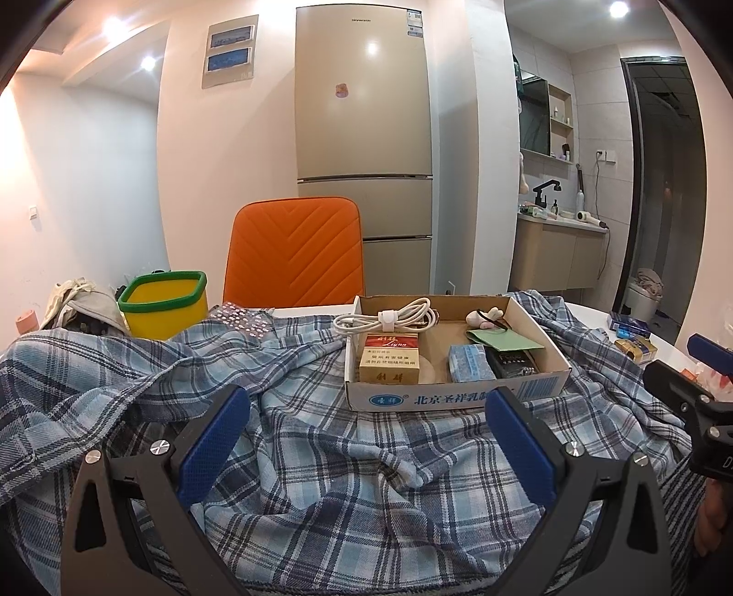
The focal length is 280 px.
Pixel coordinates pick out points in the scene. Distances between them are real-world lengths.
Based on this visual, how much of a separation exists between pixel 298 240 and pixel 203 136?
4.029 ft

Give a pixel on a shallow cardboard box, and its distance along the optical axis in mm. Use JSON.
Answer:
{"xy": [458, 399], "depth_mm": 250}

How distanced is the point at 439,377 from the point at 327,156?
0.91 meters

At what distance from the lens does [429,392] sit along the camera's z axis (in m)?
0.24

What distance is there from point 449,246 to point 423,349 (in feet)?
4.20

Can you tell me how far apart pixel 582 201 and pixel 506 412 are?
2.17 meters

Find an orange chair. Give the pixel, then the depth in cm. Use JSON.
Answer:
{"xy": [293, 252], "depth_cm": 65.7}

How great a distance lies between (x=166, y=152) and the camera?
3.841 feet

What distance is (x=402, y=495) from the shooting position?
0.578ft

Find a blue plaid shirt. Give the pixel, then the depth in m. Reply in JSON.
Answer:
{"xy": [321, 449], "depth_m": 0.207}

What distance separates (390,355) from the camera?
271mm

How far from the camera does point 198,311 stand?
1.117ft

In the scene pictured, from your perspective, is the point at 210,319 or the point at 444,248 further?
the point at 444,248

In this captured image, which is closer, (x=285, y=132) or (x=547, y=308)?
(x=547, y=308)

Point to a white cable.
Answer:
(390,319)

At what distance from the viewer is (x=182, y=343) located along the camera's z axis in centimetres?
27.7

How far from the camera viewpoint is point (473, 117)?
3.318ft

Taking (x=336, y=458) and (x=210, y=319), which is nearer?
(x=336, y=458)

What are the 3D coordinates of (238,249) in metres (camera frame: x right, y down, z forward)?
(-0.329, -0.147, 0.669)

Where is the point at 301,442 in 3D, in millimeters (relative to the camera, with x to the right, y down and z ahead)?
(-53, 113, 210)

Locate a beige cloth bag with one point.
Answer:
[83, 298]

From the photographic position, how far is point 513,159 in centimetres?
106.7
